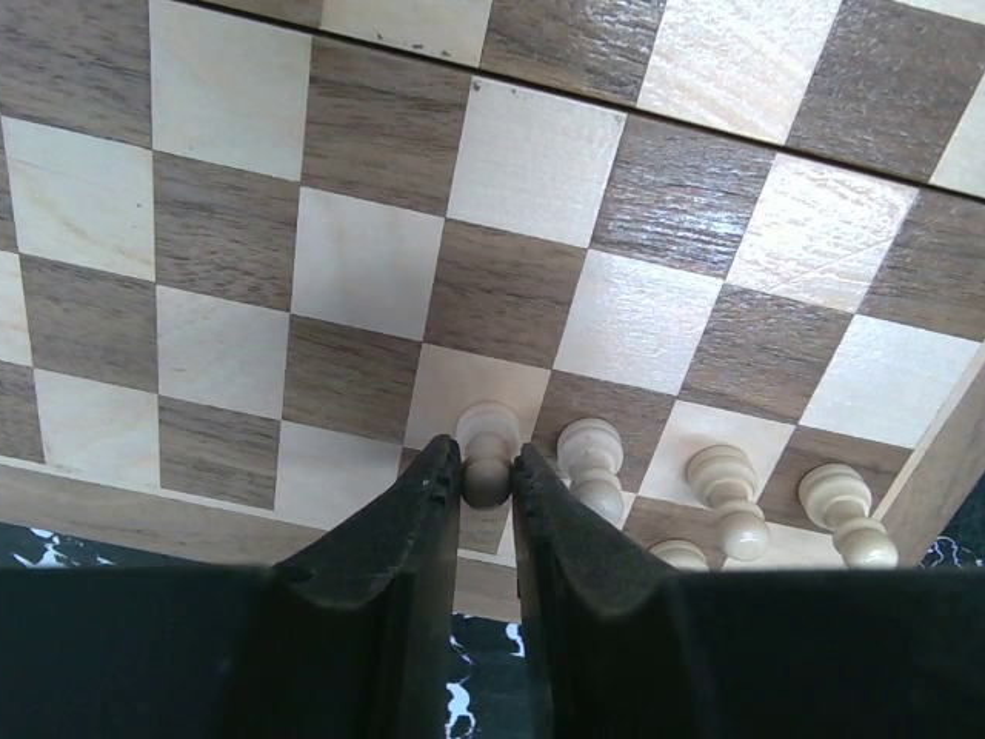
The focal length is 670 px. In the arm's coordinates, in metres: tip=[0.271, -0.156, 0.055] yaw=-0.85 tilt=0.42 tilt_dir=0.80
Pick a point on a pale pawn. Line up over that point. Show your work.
Pale pawn: pixel (488, 427)
Spot straight below the gripper: (483, 454)
Error right in the image ≈ 0.001 m
Error up in the image ≈ 0.003 m
Image right, in the arm's axes = (cos(yaw), sin(yaw)) = (cos(-0.85), sin(-0.85)) = (0.660, -0.751)
Image up, in the arm's axes = (-sin(yaw), cos(yaw)) = (0.751, 0.660)
Move = error right * image right + error up * image up = 0.001 * (0.660, -0.751) + 0.003 * (0.751, 0.660) = (0.003, 0.001) m
Goal = tip + move = (0.271, -0.156) + (0.003, 0.001) = (0.274, -0.155) m
Length of the move = sqrt(0.003^2 + 0.001^2) = 0.003 m
Lined up already (within 0.02 m)? 0.003 < 0.02, so yes
